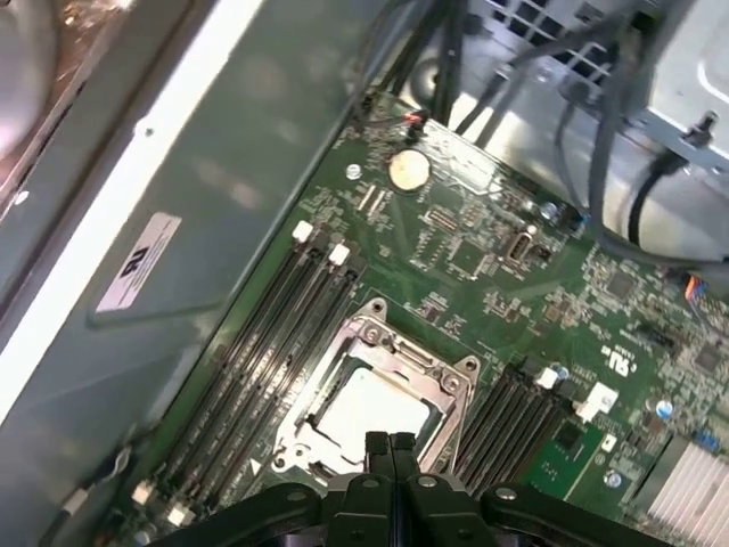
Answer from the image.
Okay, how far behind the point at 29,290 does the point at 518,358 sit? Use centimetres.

by 14.7 cm

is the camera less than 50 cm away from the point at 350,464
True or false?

True.

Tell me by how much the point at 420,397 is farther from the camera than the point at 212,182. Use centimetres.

9.0 cm.

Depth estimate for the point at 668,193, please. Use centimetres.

Around 24.2 cm.

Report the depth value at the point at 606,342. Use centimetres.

Roughly 22.9 cm.

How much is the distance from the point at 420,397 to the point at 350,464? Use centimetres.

My estimate is 4.8 cm.

